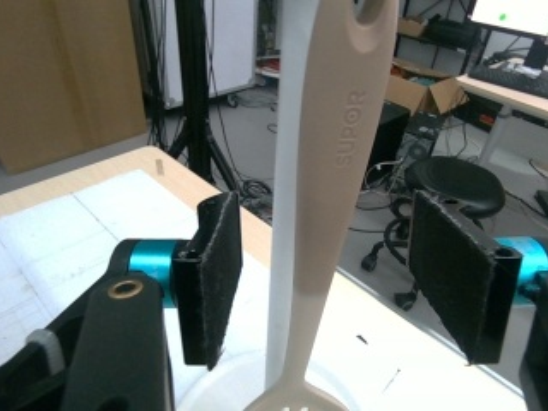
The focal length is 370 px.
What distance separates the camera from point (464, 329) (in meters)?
0.078

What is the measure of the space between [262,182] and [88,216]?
1.272 m

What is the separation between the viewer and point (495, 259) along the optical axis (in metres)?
0.068

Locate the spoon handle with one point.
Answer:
[336, 197]

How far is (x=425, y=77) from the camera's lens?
249.2 centimetres

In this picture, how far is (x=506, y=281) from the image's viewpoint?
0.068 m

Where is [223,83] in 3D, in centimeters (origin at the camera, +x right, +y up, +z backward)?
(-33.1, 80.8, -246.7)

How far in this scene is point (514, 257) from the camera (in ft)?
0.220

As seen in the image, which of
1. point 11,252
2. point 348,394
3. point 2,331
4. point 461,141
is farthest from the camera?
point 461,141

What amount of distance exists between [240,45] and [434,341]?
93.88 inches

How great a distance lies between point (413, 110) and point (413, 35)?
2.556 ft

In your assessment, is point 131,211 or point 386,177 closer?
point 131,211

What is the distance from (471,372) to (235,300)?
31.0 centimetres

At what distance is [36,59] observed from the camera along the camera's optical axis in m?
1.625

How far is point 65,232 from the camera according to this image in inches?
23.42

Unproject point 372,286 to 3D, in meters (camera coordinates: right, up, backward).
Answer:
(0.378, -0.312, -1.414)

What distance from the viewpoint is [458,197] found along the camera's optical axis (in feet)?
3.558
